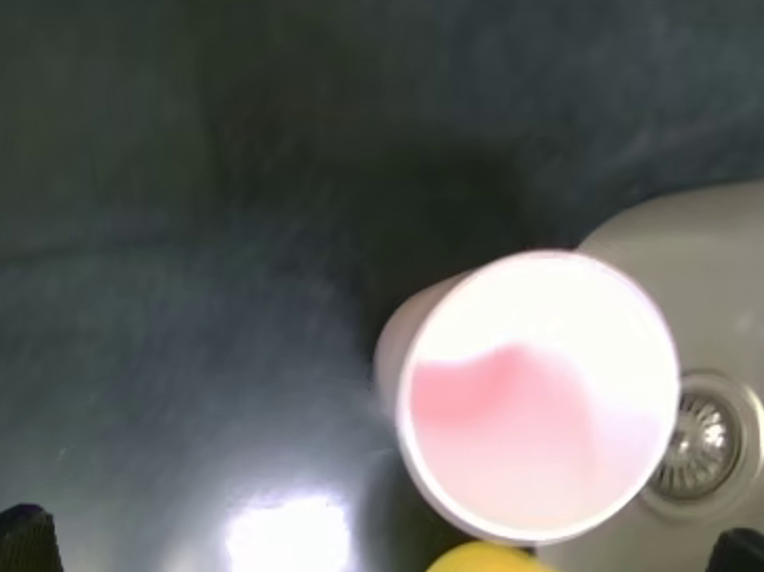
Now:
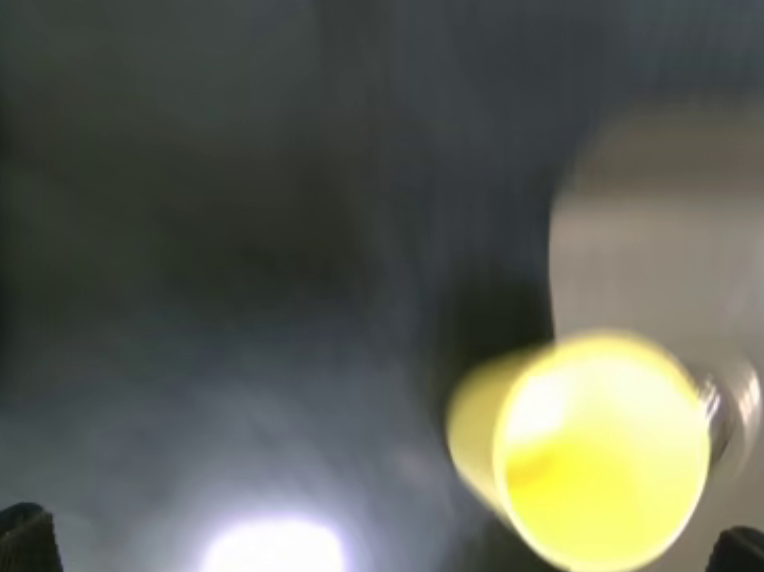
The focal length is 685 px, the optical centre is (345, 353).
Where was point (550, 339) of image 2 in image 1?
hidden
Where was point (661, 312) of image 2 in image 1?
hidden
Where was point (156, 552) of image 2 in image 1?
out of view
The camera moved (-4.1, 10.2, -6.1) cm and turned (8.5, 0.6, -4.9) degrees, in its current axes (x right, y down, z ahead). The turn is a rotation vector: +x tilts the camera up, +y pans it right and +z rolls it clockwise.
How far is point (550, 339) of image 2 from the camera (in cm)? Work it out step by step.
In image 1: hidden, so can't triangulate
Estimated depth: about 32.0 cm
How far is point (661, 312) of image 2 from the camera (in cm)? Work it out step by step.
In image 1: hidden, so can't triangulate
Estimated depth: about 33.5 cm
